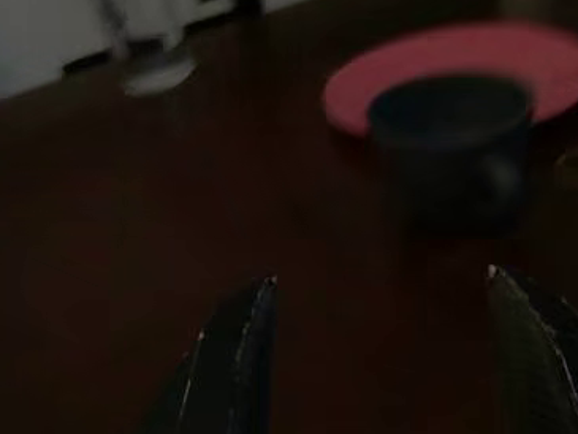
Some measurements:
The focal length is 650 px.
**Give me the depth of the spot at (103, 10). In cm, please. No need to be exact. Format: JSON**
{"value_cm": 64}

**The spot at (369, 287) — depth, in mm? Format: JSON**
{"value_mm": 334}

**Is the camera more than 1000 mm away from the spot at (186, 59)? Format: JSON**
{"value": false}

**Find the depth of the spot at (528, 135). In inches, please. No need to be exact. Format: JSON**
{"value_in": 13}

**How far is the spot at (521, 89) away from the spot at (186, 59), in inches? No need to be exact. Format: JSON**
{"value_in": 17}

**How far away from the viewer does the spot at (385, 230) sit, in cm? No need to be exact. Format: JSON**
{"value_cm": 37}

